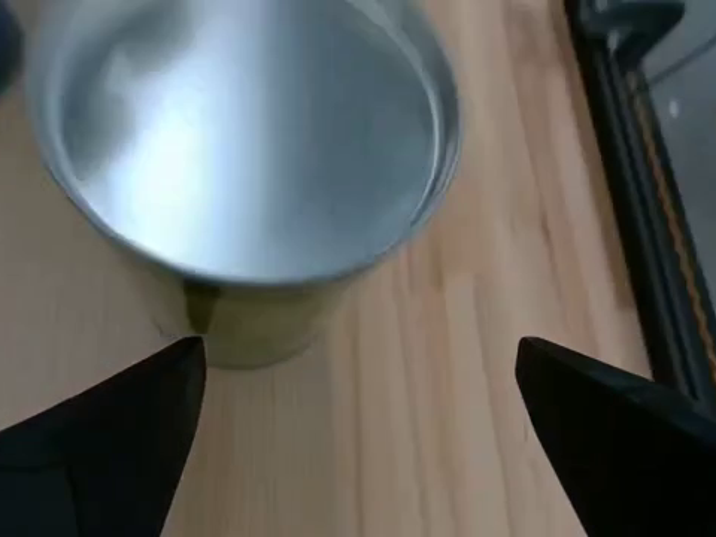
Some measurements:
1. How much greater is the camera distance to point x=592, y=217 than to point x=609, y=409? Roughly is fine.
Around 32 centimeters
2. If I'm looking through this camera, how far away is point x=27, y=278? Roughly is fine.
Around 15 centimeters
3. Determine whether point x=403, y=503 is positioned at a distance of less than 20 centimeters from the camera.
No
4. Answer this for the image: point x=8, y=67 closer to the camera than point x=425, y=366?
Yes
